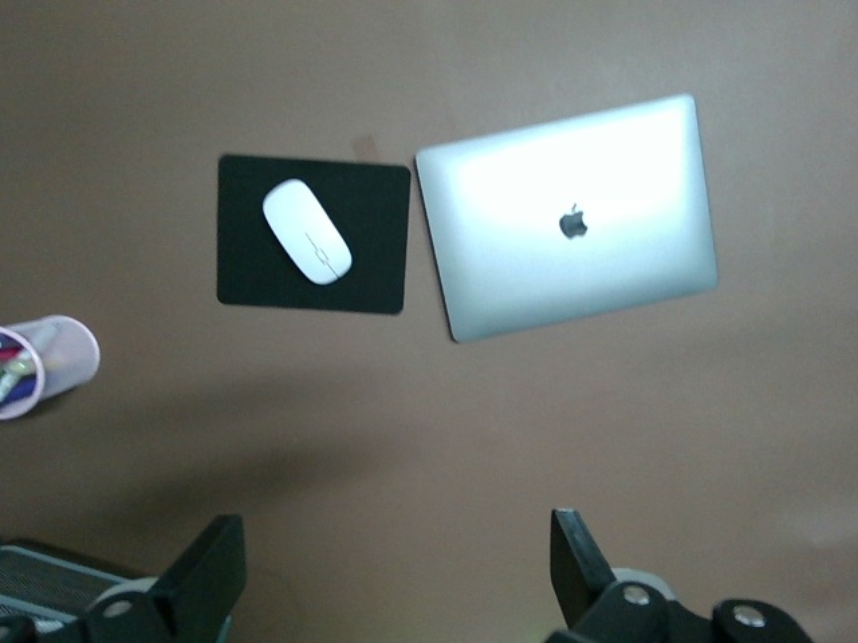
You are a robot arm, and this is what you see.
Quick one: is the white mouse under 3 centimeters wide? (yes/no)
No.
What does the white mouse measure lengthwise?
Around 11.5 centimeters, longest side.
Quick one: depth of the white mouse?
Somewhere near 54.3 centimeters.
